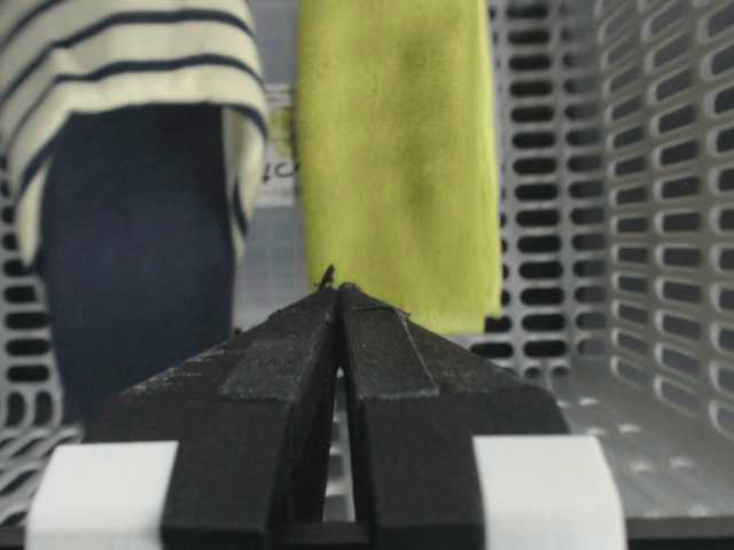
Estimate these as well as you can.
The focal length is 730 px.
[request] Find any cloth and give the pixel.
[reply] column 399, row 150
